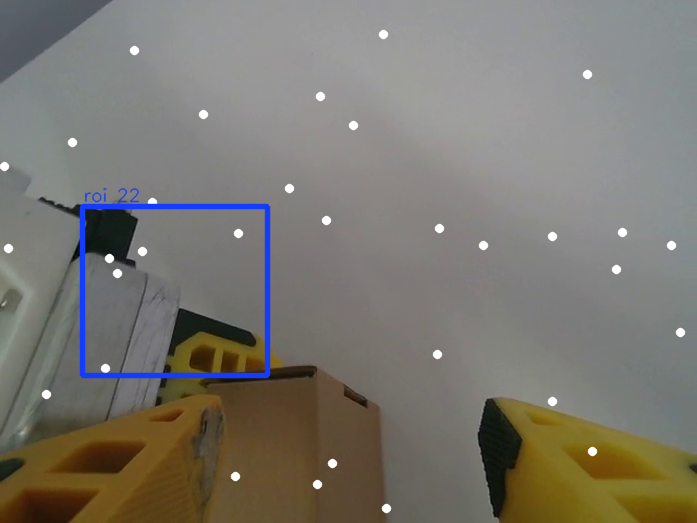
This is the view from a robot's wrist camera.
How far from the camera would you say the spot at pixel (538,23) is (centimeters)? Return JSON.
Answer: {"answer_cm": 31}
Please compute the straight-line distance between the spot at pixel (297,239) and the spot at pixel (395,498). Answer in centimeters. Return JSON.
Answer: {"answer_cm": 16}
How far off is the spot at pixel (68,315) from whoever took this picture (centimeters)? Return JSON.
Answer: {"answer_cm": 9}
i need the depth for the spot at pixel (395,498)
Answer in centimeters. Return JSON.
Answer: {"answer_cm": 21}
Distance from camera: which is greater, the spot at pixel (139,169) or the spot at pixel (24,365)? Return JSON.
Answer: {"answer": "spot at pixel (139,169)"}
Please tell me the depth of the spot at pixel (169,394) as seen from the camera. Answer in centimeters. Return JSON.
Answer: {"answer_cm": 15}
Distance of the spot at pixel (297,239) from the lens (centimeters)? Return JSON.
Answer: {"answer_cm": 28}
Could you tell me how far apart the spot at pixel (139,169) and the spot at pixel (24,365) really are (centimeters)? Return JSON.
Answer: {"answer_cm": 30}
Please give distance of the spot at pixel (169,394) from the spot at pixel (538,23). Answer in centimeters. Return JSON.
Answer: {"answer_cm": 34}
